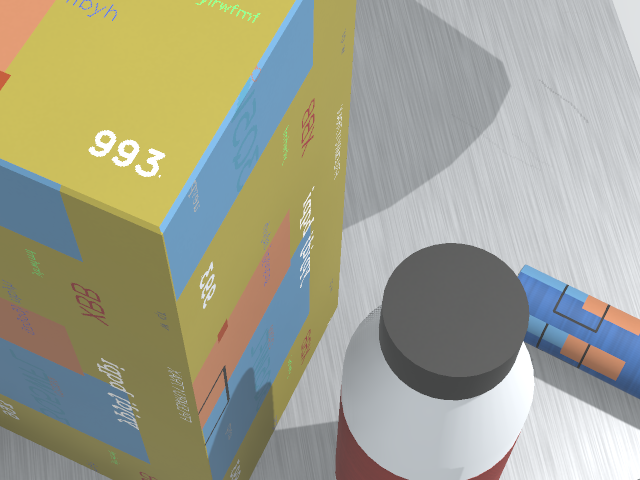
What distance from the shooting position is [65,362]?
28.7cm

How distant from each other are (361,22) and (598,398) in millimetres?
154

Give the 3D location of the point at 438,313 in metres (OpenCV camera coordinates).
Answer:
(0.024, 0.015, 0.260)

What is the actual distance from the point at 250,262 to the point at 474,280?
46 mm

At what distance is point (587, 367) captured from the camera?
37.2 cm

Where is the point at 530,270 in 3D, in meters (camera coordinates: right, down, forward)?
(0.062, 0.009, 0.379)

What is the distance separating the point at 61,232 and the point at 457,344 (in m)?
0.084

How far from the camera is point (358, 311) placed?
392 mm

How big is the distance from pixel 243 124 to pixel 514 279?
74 mm

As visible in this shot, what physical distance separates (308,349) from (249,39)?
0.552 ft

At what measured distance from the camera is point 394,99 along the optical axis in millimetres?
429

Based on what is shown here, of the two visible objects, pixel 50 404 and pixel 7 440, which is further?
pixel 7 440

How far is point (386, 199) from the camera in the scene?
0.411 m

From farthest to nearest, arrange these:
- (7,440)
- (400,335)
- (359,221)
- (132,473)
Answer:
(359,221)
(7,440)
(132,473)
(400,335)

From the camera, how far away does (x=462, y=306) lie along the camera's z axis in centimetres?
26.1

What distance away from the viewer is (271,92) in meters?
0.229

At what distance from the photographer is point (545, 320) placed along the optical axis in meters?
0.371

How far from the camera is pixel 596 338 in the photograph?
0.368 m

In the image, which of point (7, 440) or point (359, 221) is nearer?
point (7, 440)

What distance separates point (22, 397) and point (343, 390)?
9.1 cm

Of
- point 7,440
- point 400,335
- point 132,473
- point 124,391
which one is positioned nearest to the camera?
point 400,335

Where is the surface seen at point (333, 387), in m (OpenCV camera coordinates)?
(0.004, 0.044, 0.381)
